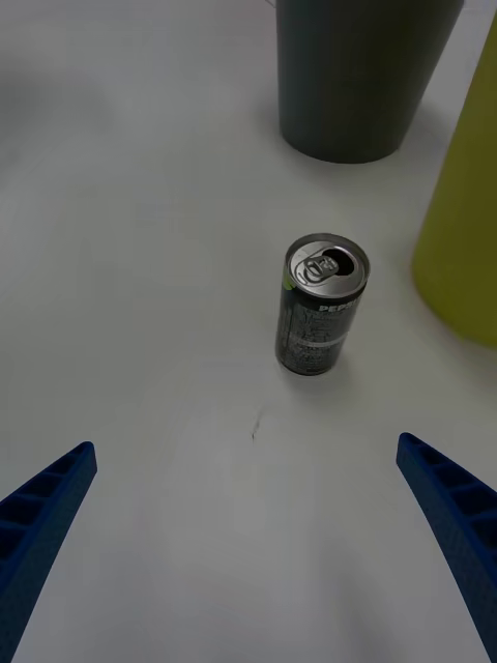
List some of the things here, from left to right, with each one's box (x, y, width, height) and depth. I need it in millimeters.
dark gray cup: [276, 0, 187, 163], 384 mm
yellow cup: [412, 13, 85, 333], 306 mm

